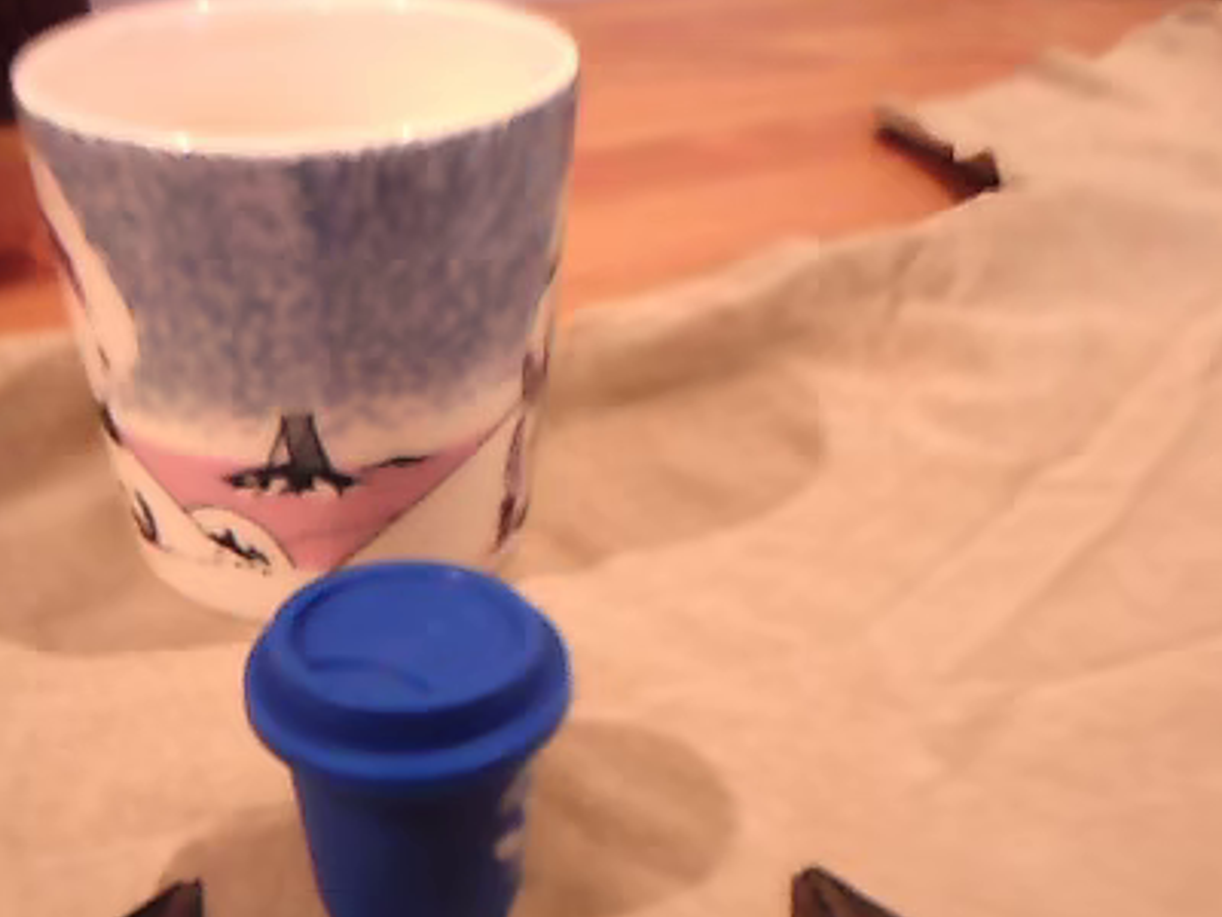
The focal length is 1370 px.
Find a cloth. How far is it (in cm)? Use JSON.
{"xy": [1037, 631], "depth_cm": 21.4}
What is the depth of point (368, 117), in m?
0.237
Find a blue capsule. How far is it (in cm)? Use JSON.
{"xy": [407, 762], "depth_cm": 13.7}
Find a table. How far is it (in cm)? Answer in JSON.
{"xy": [734, 114], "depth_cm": 44.4}
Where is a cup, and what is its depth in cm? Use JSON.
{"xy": [297, 298], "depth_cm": 18.1}
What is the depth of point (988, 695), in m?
0.202
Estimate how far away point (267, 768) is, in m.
0.190
